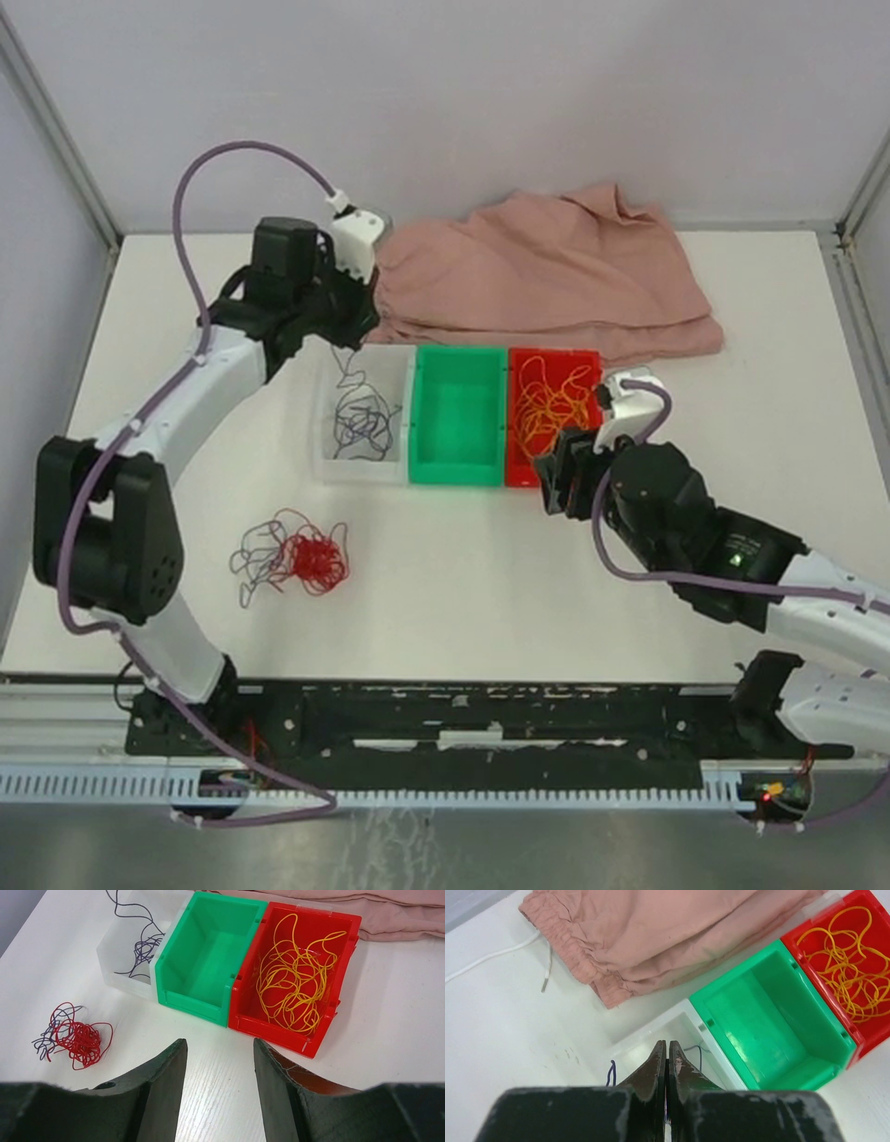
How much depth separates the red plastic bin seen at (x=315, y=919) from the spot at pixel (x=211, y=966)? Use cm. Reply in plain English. The gap is 9.7 cm.
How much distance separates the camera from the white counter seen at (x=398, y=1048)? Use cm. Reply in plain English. I'd estimate 28.8 cm.
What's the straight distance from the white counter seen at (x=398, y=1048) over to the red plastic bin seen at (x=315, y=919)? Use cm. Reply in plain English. Close to 19.8 cm.
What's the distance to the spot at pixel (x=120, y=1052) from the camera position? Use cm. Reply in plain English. The camera is 38.2 cm from the spot at pixel (x=120, y=1052).
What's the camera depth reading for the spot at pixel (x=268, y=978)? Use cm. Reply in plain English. Around 33.4 cm.
